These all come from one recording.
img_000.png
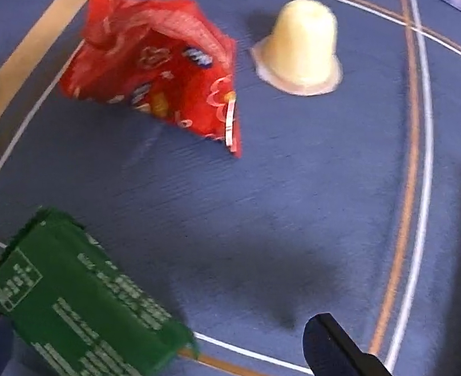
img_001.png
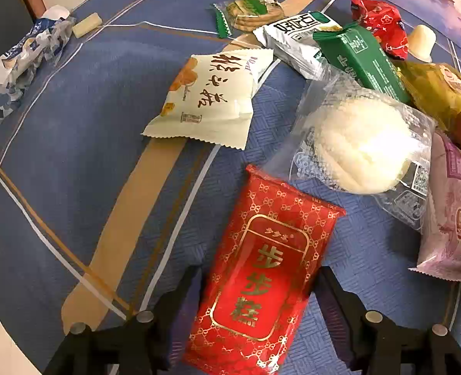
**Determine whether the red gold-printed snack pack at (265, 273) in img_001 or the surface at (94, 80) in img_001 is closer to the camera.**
the red gold-printed snack pack at (265, 273) in img_001

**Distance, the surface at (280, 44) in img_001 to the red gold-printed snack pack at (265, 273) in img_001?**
181 mm

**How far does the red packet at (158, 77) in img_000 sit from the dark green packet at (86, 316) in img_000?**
96 mm

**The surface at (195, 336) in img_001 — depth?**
97 mm

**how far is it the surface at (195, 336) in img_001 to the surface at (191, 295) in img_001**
25 mm

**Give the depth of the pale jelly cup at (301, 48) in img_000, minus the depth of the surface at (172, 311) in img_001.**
76 mm

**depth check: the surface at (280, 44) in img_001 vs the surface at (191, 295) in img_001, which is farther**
the surface at (280, 44) in img_001

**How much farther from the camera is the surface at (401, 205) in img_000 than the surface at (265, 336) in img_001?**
57 mm

